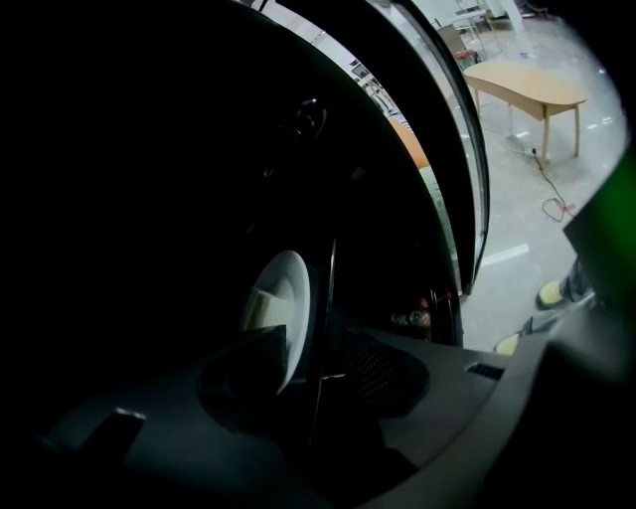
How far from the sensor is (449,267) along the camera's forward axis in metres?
0.349

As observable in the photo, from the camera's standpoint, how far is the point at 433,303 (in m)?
0.374
